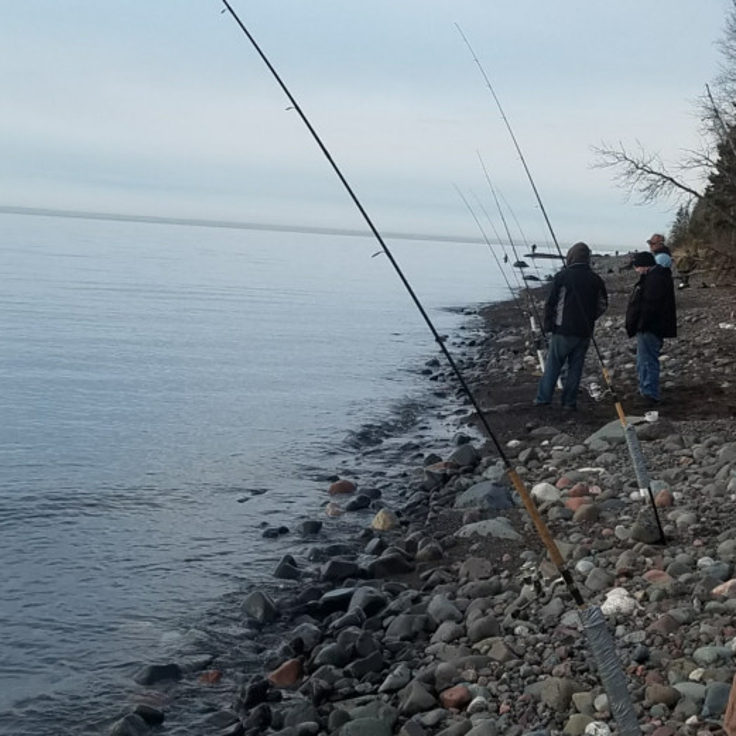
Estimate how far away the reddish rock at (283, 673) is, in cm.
582.8
